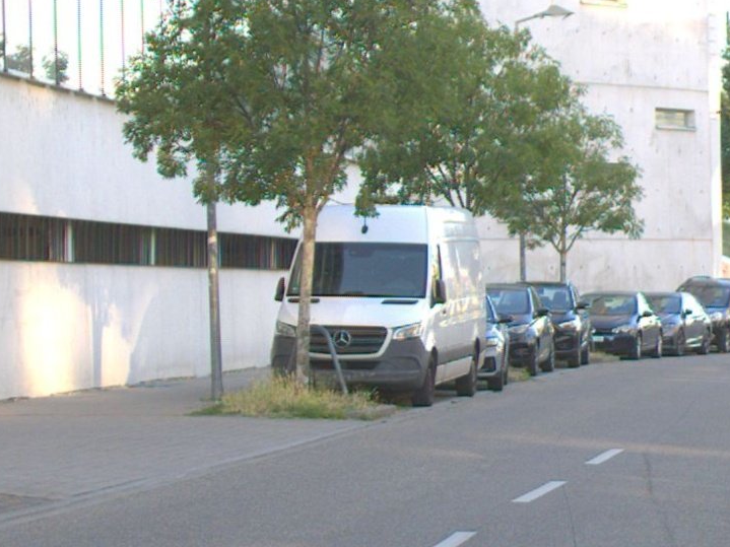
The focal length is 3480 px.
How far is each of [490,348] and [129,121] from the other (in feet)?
20.7

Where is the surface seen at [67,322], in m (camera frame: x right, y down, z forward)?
(-3.81, 0.62, 44.69)

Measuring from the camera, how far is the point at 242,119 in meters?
40.1

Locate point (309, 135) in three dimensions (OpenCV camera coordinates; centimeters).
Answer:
(-62, -155, 3920)

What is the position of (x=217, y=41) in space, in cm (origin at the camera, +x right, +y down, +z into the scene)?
(-172, -270, 4074)

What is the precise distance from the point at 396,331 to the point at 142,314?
714cm

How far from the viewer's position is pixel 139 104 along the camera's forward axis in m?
49.1

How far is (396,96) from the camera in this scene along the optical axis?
1537 inches

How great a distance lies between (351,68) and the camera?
128ft

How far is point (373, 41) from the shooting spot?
4066cm

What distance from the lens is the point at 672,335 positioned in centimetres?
7374

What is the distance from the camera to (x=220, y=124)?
131 ft

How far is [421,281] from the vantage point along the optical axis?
1774 inches

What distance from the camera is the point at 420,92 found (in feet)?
128
